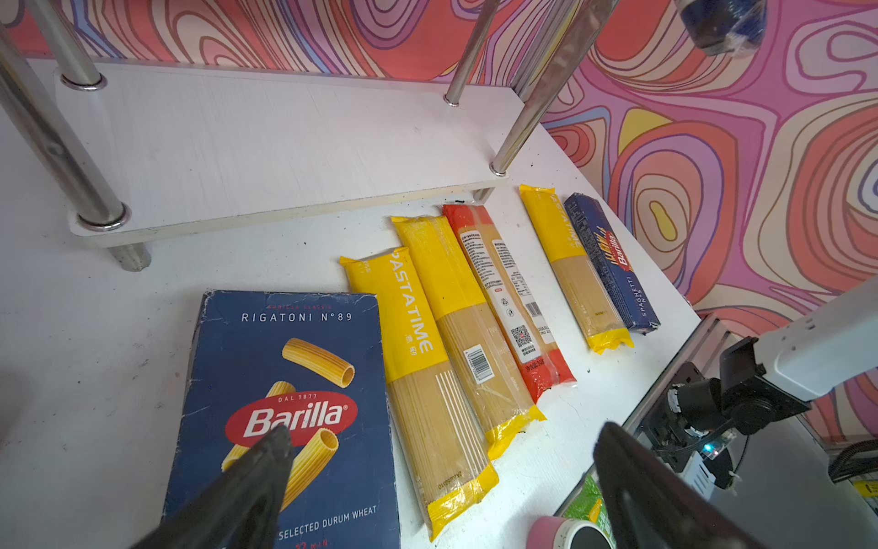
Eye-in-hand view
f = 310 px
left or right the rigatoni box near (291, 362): left
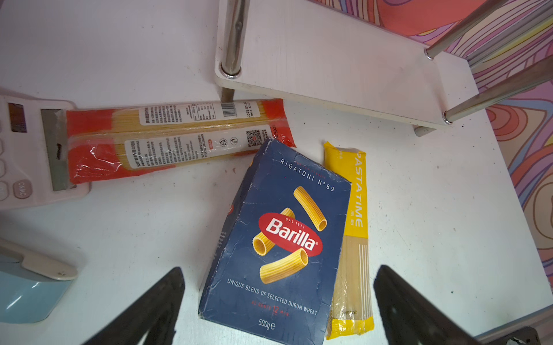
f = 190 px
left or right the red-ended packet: left
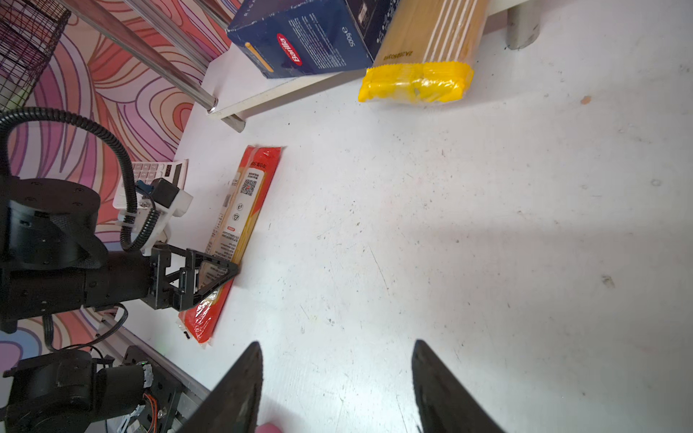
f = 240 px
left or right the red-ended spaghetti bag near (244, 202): left
